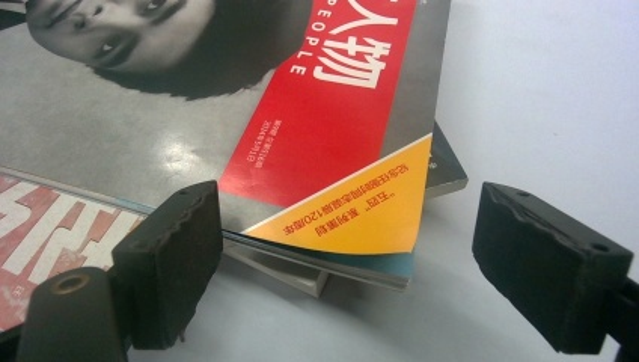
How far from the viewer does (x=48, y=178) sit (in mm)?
101

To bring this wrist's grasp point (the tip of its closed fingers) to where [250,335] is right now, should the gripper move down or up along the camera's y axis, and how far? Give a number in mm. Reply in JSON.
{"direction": "down", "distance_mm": 49}

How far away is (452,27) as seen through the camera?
198 millimetres

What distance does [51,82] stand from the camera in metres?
0.124

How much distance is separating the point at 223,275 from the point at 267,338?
0.096 ft

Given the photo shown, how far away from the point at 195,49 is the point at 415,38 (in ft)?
0.291

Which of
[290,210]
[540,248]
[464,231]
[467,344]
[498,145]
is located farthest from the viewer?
[498,145]

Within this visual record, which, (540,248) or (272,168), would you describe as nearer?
(540,248)

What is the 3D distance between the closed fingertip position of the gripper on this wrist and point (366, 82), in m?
0.041

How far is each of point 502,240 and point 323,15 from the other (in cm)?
11.3

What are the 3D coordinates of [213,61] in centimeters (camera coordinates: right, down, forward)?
(-4.1, -4.6, 12.6)

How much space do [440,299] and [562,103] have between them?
0.400 ft

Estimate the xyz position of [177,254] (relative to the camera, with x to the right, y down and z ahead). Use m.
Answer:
(-0.028, 0.015, 0.065)

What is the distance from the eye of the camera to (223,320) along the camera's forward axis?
11.9 centimetres

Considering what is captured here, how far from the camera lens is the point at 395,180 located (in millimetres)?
90

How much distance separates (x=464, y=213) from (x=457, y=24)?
0.128 metres

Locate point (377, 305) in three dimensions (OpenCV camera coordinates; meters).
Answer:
(0.022, 0.046, 0.120)

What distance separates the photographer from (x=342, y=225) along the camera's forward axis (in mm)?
84

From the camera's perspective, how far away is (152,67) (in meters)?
0.126

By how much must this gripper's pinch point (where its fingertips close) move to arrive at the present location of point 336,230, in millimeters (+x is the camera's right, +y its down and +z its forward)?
(-4, 6, -28)

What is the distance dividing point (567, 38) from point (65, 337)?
25.2 cm

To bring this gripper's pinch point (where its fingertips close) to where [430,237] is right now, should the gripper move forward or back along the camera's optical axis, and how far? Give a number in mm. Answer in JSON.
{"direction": "forward", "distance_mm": 20}

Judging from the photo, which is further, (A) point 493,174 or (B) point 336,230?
(A) point 493,174

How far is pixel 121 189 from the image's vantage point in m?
0.096

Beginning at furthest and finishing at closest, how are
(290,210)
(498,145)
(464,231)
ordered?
(498,145) > (464,231) > (290,210)

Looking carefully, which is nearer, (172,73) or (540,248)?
(540,248)

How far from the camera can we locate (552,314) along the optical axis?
6.4cm
